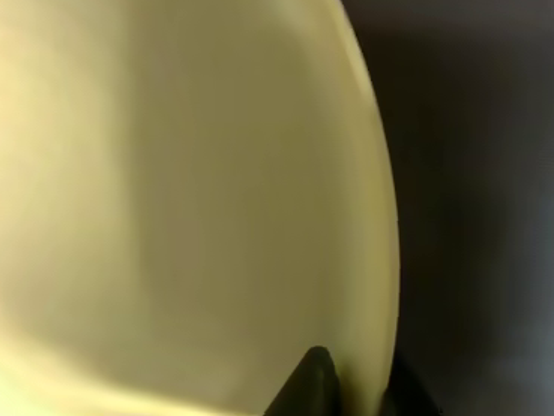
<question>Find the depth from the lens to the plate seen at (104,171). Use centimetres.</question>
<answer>10.9</answer>
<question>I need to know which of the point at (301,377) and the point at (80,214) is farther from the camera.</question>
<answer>point at (80,214)</answer>
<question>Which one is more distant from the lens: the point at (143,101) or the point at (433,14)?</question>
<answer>point at (143,101)</answer>
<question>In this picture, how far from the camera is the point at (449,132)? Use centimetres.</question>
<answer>8.2</answer>
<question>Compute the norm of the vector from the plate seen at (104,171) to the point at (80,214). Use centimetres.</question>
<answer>1.2</answer>
